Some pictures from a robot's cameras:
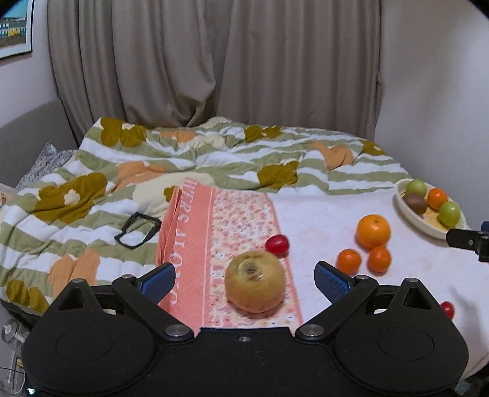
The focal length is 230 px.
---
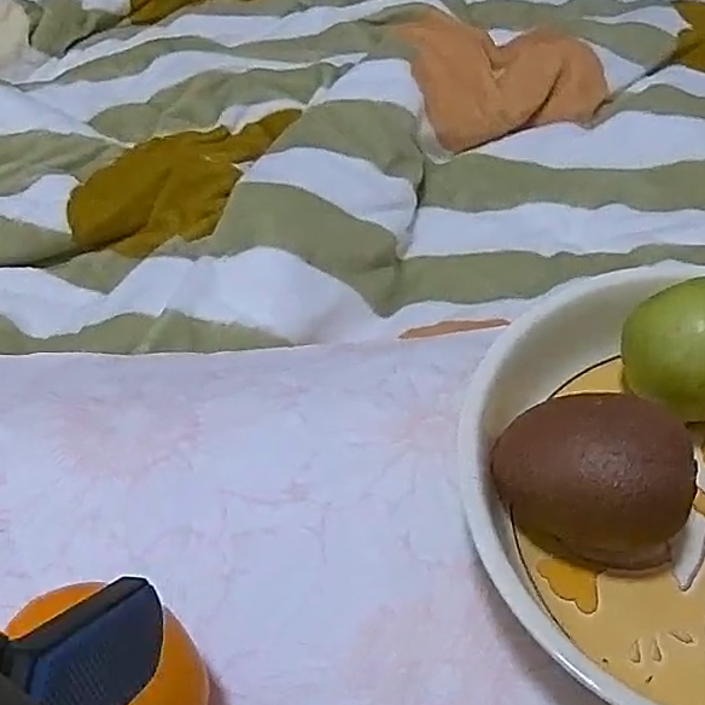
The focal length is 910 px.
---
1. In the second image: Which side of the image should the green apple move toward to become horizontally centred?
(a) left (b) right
a
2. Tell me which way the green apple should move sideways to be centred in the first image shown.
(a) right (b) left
b
